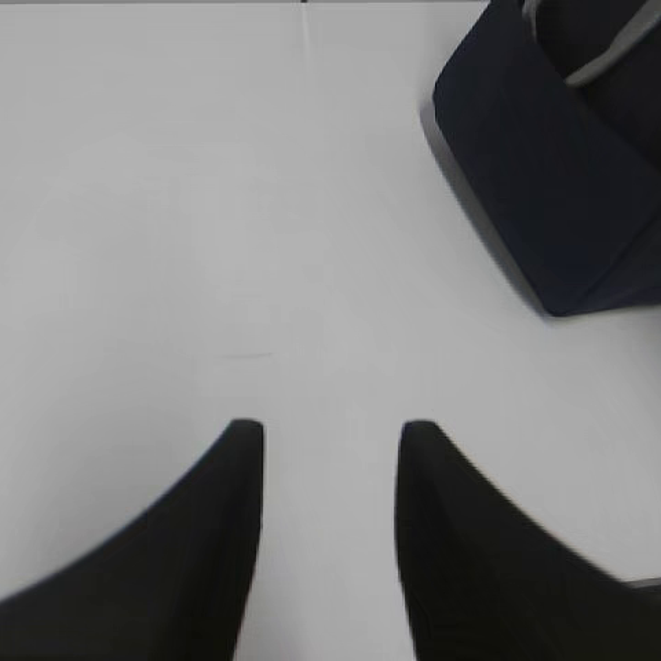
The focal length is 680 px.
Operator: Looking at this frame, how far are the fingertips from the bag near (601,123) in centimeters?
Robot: Something like 34.0 cm.
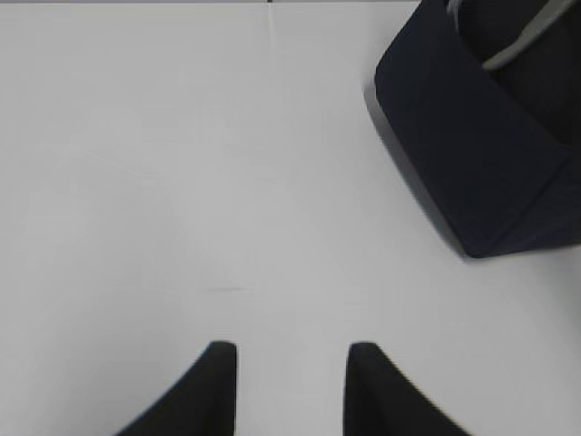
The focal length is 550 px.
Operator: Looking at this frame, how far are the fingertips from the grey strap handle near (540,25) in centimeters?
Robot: Something like 34.8 cm.
